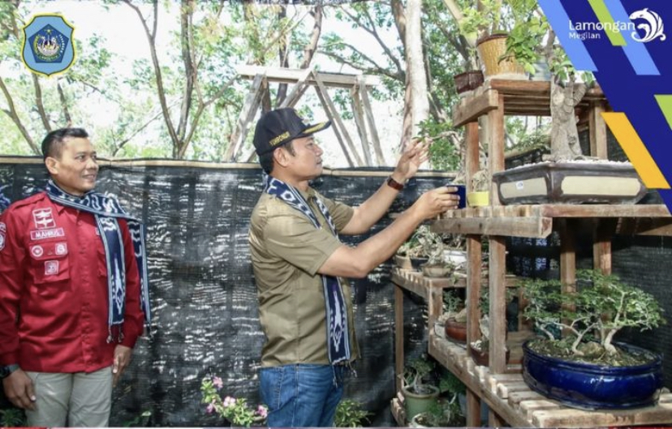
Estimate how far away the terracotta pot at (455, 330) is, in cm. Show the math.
Opposite edges: (454, 317), (454, 341)
Physical size ≈ 11.1 cm
Size in the image = 341 - 317 = 24 px
Focal length ≈ 490 px
Distance from the camera = focal length × physical size / size in the image = 490 × 11.1 / 24 = 226.6 cm
